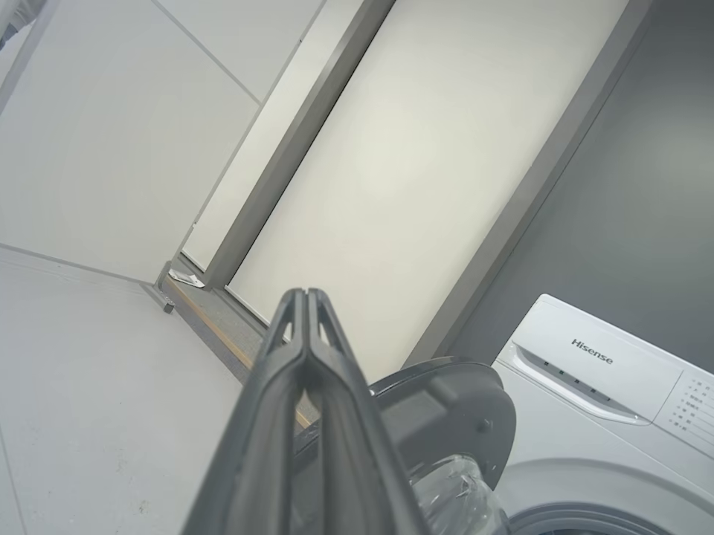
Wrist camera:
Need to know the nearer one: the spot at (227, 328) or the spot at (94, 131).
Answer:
spot at (94, 131)
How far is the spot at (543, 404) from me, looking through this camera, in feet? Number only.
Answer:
1.9
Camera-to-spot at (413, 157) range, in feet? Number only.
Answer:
6.6
